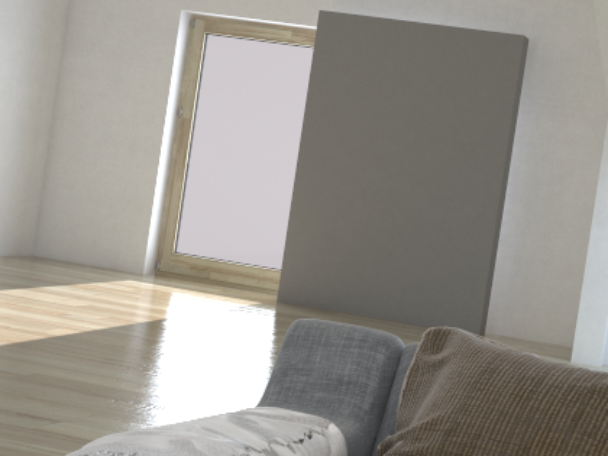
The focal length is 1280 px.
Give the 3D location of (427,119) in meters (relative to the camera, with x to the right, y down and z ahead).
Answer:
(0.92, -0.81, 9.59)

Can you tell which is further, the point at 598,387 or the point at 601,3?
the point at 601,3

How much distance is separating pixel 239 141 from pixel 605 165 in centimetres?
341

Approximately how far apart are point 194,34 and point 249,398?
5.85 m

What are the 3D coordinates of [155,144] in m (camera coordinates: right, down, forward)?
(-1.17, -0.67, 10.73)

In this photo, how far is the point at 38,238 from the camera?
1108 cm

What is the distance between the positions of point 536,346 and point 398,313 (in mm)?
1092

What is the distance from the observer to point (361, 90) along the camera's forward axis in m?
9.78

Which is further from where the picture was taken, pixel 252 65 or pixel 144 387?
pixel 252 65

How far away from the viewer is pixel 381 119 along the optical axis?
972cm

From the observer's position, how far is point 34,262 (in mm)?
10485

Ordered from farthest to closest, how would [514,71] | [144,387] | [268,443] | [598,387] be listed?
[514,71] > [144,387] > [598,387] > [268,443]

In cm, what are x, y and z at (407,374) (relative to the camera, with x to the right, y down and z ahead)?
(18, 25, 219)

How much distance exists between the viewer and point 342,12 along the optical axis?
1018cm

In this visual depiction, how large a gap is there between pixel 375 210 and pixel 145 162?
2106 mm

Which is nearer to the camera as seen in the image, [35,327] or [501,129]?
[35,327]

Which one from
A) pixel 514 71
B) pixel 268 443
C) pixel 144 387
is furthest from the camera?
pixel 514 71

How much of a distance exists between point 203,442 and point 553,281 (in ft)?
26.5

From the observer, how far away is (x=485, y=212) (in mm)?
9414

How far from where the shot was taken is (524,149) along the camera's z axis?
31.6 ft

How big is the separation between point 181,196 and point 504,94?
294cm

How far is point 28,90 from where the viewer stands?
10681 mm

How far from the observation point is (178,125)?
428 inches
